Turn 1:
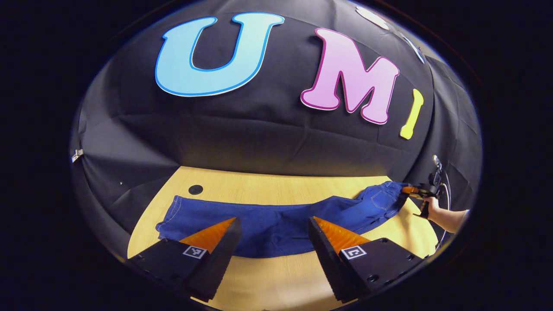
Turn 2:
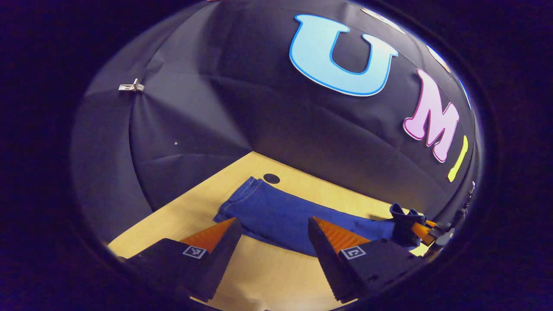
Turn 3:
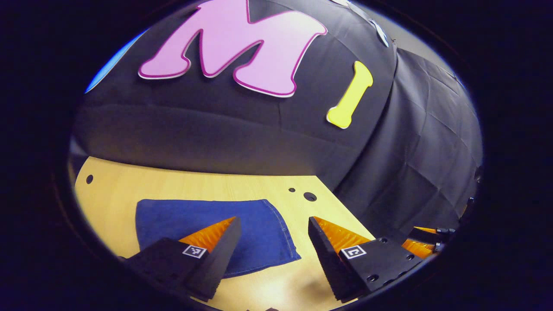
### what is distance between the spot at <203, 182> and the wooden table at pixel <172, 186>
0.114 m

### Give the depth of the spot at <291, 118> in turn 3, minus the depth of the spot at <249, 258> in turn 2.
0.159 m

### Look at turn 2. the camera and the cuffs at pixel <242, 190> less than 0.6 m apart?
yes

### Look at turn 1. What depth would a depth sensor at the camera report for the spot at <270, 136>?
0.394 m

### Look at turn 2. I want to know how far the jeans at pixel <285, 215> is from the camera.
0.299 m

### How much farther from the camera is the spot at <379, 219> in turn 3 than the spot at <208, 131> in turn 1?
0.141 m

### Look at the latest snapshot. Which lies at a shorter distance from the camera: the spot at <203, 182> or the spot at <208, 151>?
the spot at <208, 151>

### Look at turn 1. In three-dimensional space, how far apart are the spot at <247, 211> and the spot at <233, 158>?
0.207 m

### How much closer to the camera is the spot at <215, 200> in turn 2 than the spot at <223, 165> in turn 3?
0.109 m

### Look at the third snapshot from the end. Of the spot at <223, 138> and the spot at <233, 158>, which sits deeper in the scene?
the spot at <233, 158>

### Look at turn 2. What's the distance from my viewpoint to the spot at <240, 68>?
0.337 m

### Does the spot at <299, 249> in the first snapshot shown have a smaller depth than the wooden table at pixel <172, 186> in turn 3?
yes

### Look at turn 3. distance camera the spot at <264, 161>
0.435 m

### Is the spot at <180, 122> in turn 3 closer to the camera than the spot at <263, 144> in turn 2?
yes

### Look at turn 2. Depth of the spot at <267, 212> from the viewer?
0.293 m

